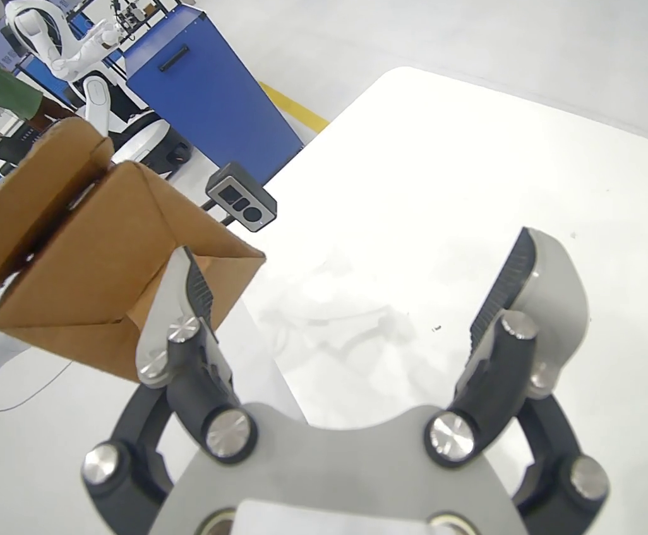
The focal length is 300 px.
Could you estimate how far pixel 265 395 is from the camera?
3.826ft

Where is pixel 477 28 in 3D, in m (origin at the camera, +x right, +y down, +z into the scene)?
(0.901, -1.384, 1.522)

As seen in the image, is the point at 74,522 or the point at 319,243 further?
the point at 74,522

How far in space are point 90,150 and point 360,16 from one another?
9.480ft

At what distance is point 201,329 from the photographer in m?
0.089

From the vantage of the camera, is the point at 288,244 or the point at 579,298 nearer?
the point at 579,298

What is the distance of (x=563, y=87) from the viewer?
1.141m

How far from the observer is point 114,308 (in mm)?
147

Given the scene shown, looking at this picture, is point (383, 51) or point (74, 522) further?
point (383, 51)

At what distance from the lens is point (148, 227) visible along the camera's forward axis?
141 mm

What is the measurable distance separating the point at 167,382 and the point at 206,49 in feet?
4.615

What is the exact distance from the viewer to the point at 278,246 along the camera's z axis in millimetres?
579

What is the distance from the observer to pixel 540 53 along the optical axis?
4.141 feet

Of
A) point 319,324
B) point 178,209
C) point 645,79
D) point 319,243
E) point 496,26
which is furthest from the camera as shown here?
point 496,26

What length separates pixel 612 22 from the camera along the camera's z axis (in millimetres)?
1135

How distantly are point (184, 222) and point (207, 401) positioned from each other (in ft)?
0.331

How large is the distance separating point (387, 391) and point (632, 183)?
413mm

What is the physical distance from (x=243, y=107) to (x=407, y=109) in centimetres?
100.0

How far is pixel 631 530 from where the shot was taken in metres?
0.254

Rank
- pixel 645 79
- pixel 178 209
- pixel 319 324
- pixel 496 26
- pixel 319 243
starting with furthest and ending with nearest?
pixel 496 26
pixel 645 79
pixel 319 243
pixel 319 324
pixel 178 209

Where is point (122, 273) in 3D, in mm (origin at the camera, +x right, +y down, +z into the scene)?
(-94, 3, 144)

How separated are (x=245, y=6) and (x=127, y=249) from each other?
5.074 metres

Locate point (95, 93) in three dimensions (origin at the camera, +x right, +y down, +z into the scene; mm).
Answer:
(-1579, -1188, 1911)
